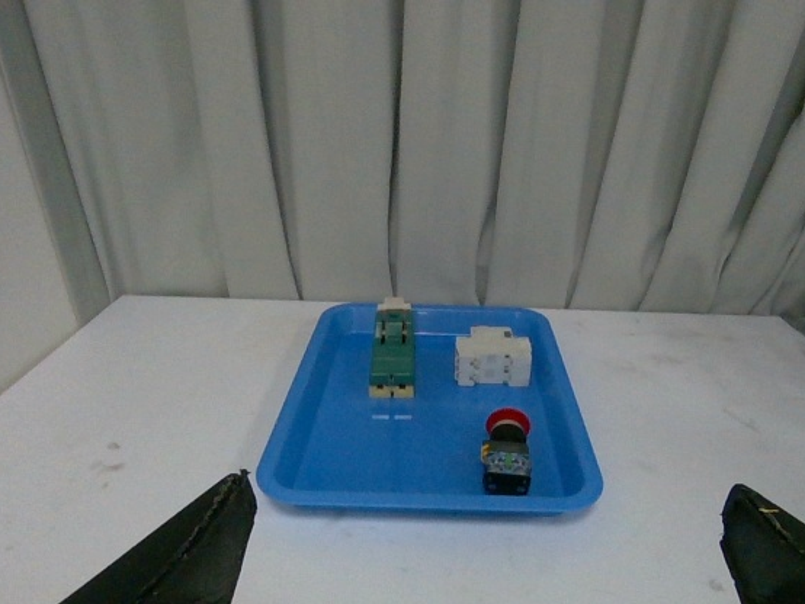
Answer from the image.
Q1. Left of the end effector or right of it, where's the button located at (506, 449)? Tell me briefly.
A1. Looks like right.

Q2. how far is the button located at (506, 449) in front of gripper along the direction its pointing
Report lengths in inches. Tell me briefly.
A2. I'd say 11.1 inches.

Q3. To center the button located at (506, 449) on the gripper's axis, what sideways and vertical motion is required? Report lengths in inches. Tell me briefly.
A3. You'd move 2.1 inches right and 8.7 inches down.

